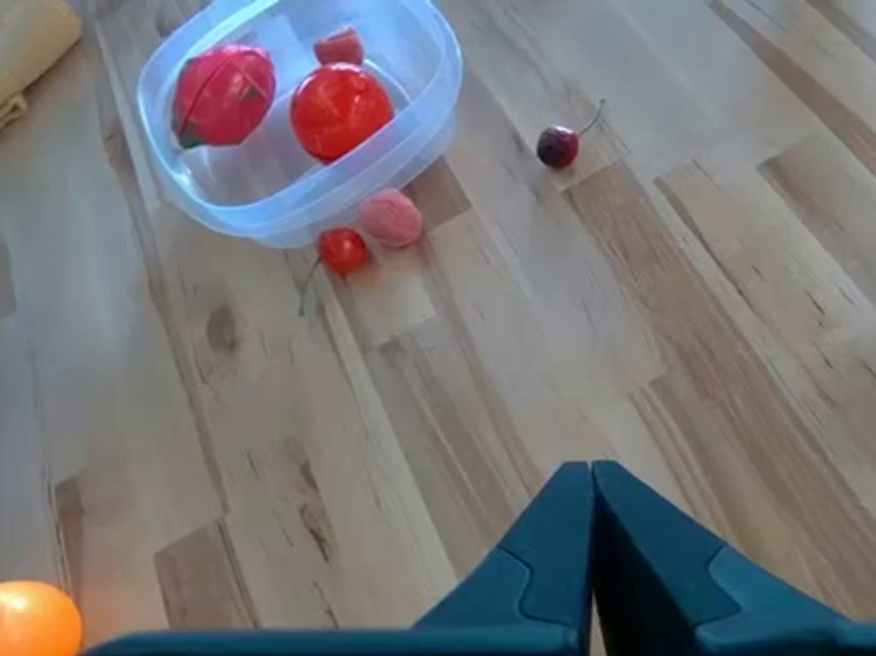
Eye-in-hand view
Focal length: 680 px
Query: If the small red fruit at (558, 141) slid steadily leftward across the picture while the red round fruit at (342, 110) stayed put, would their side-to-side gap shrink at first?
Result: Yes.
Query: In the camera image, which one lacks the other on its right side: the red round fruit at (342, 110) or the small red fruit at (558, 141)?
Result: The small red fruit.
